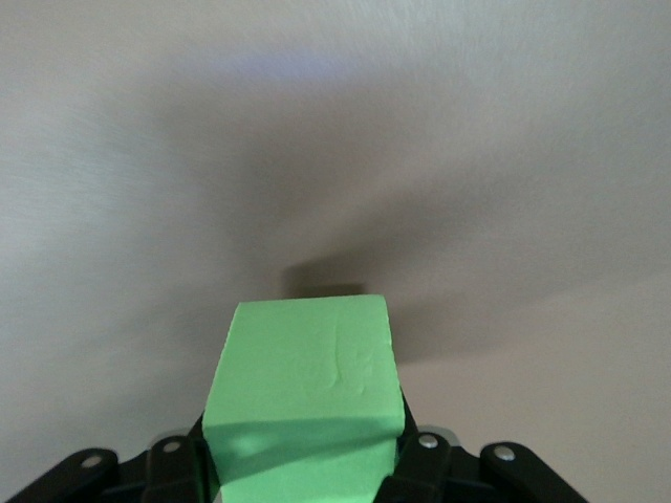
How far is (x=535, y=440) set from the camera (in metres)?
0.22

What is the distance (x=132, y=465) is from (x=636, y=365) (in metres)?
0.22

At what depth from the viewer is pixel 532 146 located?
0.499 feet

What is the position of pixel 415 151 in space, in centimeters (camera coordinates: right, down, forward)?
(2.9, -3.9, 15.4)

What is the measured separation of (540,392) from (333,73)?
7.21 inches

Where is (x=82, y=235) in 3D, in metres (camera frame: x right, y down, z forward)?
(-0.109, -0.008, 0.172)

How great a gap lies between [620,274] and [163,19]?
0.21 meters

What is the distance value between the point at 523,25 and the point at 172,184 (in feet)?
0.46

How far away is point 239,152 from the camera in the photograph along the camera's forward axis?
15.5 centimetres

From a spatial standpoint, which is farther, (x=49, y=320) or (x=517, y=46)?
(x=49, y=320)

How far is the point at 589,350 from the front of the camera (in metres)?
0.20

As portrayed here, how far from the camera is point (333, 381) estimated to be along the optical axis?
12.5 cm

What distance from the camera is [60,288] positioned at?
0.604 ft

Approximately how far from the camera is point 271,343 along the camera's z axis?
14.2 cm

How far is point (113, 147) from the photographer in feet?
0.51

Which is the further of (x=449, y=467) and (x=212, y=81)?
(x=212, y=81)

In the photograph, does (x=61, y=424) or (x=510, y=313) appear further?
(x=61, y=424)

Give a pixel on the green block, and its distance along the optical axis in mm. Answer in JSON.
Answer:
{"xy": [304, 405], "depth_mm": 117}
